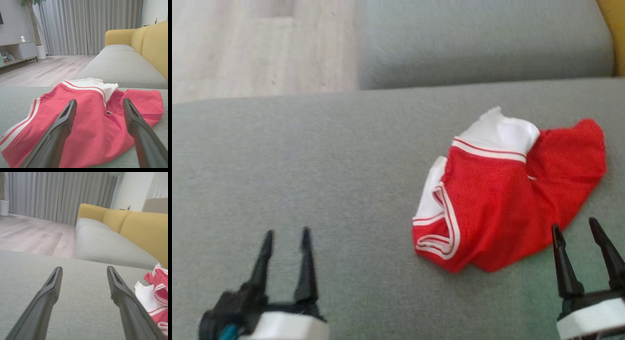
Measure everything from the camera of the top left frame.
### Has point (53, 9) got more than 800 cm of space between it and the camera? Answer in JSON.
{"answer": false}

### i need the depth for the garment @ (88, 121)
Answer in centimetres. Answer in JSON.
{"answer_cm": 20.9}

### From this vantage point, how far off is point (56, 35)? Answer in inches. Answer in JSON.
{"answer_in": 152.3}

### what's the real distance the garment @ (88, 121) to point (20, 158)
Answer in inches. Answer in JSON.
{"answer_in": 4.6}

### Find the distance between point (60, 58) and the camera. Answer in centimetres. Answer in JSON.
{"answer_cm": 346.8}

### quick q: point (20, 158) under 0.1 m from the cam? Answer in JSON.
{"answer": false}

